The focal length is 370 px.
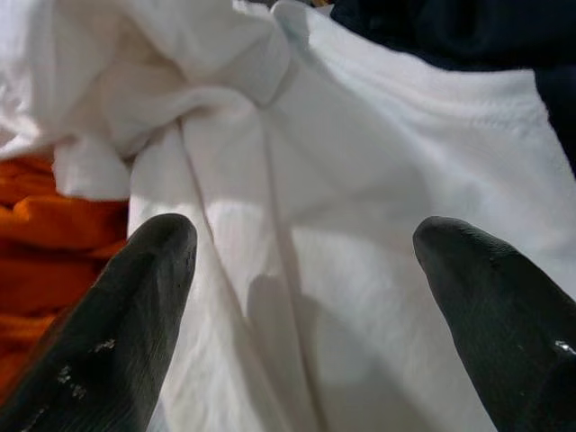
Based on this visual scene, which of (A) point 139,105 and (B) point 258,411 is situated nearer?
(B) point 258,411

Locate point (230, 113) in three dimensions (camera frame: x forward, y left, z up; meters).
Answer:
(0.175, 0.029, 0.048)

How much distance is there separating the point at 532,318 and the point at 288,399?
0.228 ft

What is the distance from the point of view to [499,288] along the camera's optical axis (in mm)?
67

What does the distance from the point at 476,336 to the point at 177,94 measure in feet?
0.488

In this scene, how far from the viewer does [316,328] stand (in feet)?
0.384

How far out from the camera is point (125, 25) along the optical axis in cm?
12.3

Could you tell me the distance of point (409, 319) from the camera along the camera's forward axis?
113 mm

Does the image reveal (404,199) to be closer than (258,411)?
No

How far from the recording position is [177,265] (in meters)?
0.085

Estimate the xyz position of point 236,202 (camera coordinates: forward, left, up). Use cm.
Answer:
(14.0, 2.1, 0.5)

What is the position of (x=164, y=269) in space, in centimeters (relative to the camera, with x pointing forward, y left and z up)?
(7.8, 2.7, -1.2)

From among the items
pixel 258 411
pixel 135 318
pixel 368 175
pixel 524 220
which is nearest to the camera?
pixel 135 318

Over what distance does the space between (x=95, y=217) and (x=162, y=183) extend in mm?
29

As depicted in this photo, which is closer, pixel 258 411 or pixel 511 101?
pixel 258 411

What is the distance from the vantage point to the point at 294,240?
0.442ft

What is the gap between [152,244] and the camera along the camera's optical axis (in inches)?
3.04

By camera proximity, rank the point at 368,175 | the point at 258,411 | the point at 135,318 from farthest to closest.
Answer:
the point at 368,175 > the point at 258,411 > the point at 135,318

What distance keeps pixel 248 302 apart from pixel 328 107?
102 mm

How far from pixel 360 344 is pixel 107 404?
0.242 ft

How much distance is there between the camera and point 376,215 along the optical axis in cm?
13.6

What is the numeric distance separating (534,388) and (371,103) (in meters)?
0.128

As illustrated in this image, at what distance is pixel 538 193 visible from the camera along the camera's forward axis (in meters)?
0.125
